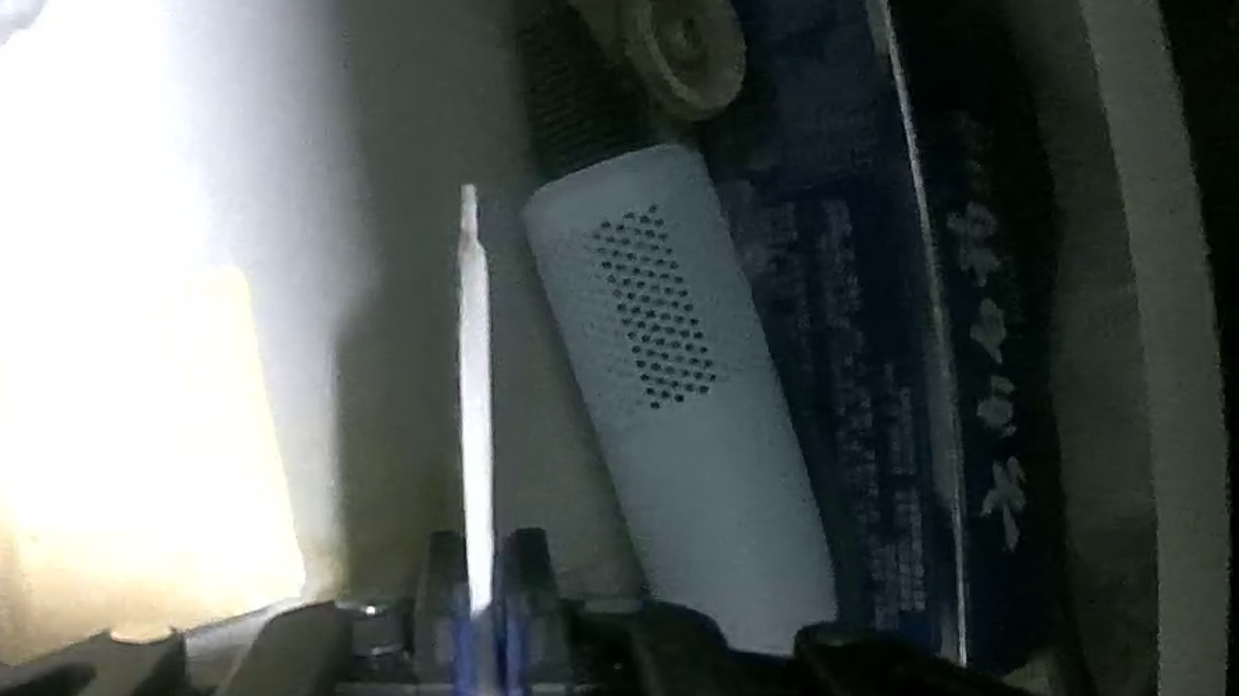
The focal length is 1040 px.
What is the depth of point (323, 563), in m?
0.180
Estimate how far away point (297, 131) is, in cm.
19.0
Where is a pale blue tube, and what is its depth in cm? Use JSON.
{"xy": [673, 379], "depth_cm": 22.6}
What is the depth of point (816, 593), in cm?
23.0
